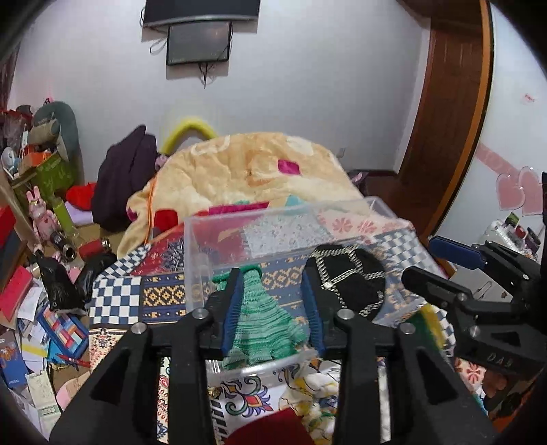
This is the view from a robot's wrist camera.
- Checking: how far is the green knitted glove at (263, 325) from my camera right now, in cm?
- That's 17.9 cm.
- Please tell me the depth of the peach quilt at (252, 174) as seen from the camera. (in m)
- The peach quilt at (252, 174) sits about 0.678 m away.
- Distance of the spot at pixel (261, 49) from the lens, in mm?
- Roughly 1064 mm from the viewpoint.
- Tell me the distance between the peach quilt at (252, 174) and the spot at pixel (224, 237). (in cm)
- Around 47.1 cm, point to point.
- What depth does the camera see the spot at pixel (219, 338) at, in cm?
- The camera is 6.9 cm from the spot at pixel (219, 338).
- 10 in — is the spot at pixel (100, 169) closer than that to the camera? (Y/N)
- N
